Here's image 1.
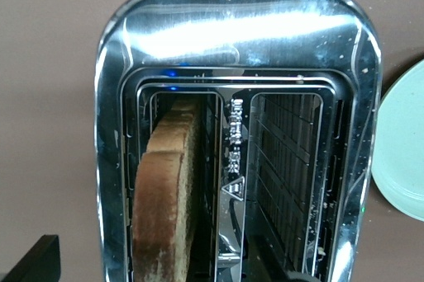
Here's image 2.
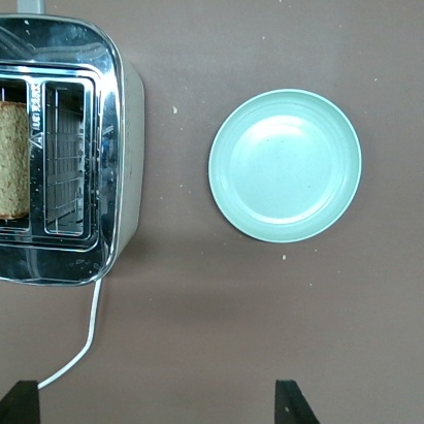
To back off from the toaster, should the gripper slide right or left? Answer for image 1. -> left
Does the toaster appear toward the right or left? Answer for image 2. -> left
